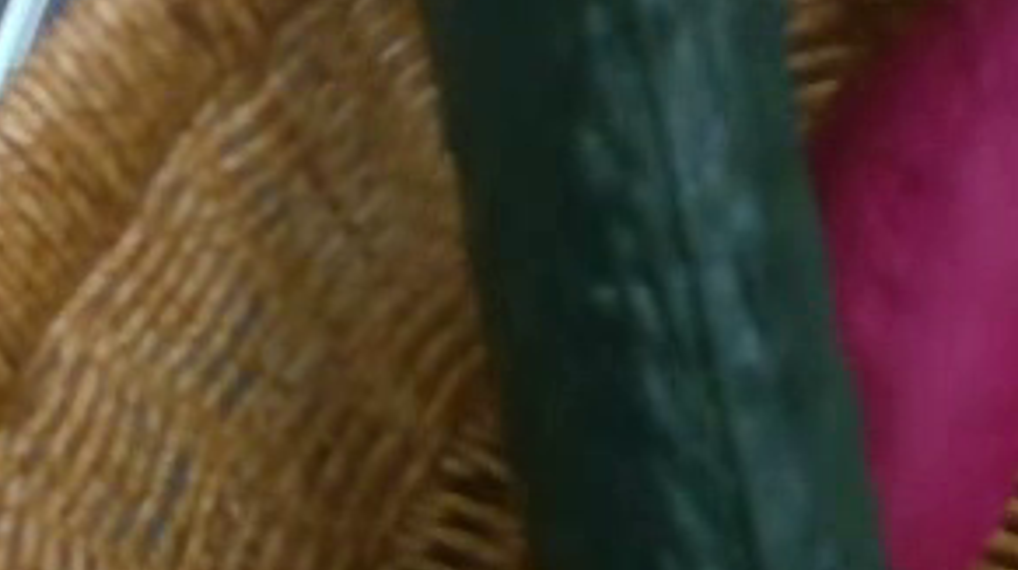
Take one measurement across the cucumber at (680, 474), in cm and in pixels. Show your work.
True size ≈ 3.7 cm
Opposite edges: (525, 503), (858, 441)
Size in pixels = √((858 - 525)² + (503 - 441)²) = 339 px
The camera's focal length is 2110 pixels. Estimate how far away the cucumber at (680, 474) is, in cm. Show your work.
Distance from the camera = focal length × true size / size in pixels = 2110 × 3.7 / 339 = 23.0 cm
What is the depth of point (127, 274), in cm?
27.1
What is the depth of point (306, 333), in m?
0.293
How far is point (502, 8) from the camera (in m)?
0.220
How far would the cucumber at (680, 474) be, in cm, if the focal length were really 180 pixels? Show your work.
Distance from the camera = focal length × true size / size in pixels = 180 × 3.7 / 339 = 2.0 cm
